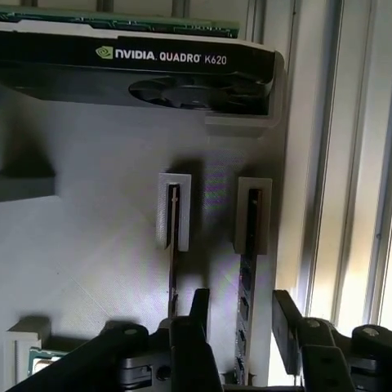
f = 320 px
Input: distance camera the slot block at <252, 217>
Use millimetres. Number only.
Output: 147
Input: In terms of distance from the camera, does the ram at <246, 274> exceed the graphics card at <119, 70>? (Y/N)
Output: Y.
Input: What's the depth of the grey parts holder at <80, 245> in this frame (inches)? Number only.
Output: 7
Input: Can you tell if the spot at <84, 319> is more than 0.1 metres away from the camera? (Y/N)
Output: Y.
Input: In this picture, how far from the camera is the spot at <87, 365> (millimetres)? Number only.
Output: 88
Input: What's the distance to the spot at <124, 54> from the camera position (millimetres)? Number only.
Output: 91
